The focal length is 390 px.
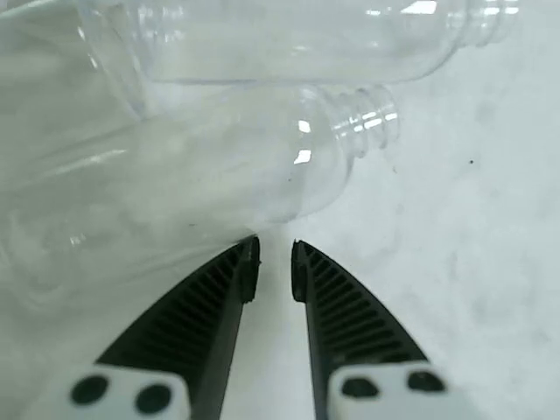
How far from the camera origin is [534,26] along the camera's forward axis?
0.159 m

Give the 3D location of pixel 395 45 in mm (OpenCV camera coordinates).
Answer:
(42, -64, 154)

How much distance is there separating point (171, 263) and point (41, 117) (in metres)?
0.070

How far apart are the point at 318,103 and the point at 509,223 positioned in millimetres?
85

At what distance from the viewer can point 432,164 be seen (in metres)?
0.150

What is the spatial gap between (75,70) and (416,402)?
0.490 ft

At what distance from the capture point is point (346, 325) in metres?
0.097

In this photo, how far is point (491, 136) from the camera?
153 millimetres

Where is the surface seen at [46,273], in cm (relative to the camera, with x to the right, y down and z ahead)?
(-8.2, 2.2, 13.5)

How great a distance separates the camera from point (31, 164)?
5.46 inches

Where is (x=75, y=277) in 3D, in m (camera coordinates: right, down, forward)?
(-0.073, 0.023, 0.136)

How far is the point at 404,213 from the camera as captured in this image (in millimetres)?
147

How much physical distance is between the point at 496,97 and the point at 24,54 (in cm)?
17.8

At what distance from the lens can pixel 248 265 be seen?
12.1 cm

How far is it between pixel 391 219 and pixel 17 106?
0.141 m

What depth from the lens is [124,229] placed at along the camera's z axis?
5.47 inches

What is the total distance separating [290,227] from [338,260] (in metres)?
0.021

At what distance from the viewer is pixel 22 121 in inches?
5.52
